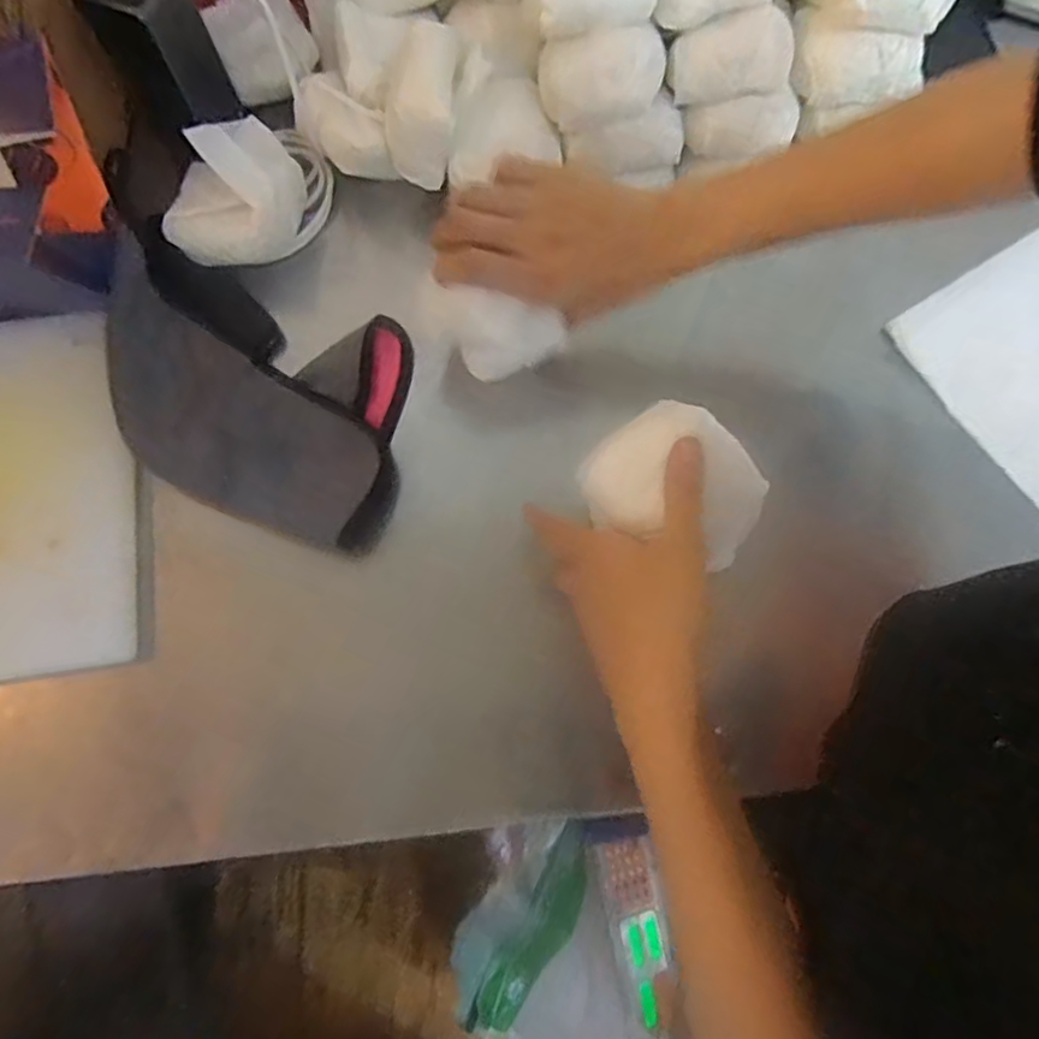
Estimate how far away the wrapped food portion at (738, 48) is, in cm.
46.7
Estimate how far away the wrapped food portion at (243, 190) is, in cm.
49.7
